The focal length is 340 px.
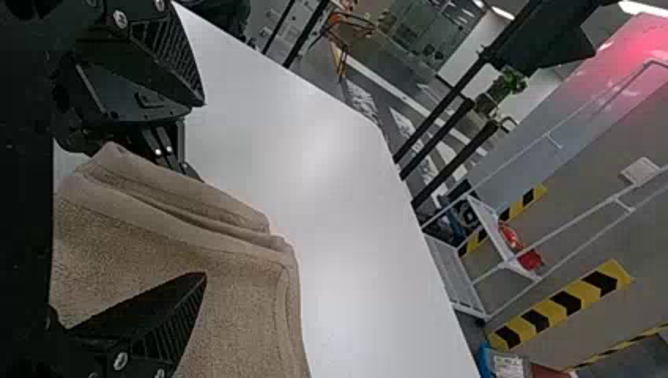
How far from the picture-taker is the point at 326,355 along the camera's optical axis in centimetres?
30.2

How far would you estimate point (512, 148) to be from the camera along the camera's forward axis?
246.3 centimetres

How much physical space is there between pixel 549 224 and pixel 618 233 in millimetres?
366

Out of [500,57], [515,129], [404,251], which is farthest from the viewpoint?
[515,129]

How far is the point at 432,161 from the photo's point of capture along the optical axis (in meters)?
4.01

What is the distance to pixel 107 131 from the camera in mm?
222

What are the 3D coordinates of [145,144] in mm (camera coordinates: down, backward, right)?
(-30, -236, -134)

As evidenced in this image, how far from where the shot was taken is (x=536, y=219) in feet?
6.82

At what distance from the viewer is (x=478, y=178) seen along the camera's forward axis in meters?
2.61

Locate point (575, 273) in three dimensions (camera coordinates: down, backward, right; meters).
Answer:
(0.445, -1.759, 1.228)

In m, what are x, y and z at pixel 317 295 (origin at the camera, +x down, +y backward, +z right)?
(0.110, -0.348, -0.022)

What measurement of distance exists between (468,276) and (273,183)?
220.2 cm

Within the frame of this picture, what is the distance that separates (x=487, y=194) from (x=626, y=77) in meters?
1.02

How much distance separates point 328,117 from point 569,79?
2.36m

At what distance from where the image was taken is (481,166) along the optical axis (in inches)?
103.73

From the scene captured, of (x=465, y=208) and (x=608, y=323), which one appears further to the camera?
(x=465, y=208)

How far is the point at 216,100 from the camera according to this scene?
0.50m

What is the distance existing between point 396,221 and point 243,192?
0.854 feet

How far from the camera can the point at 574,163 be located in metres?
2.02

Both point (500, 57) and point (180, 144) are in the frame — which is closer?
point (180, 144)

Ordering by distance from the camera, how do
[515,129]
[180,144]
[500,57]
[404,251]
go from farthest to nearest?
[515,129] → [500,57] → [404,251] → [180,144]

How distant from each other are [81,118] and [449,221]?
104.49 inches

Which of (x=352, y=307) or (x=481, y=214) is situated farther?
(x=481, y=214)
